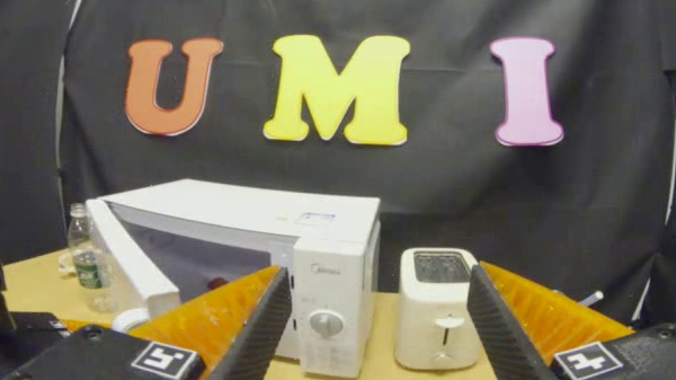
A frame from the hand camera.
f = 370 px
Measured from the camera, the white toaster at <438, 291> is 45 cm away.
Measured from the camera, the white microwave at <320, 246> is 40 cm away.
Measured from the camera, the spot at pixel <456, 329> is 44 cm away.
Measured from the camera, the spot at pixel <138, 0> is 87 cm away.
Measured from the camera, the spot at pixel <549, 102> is 74 cm away.
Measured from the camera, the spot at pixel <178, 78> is 89 cm away.
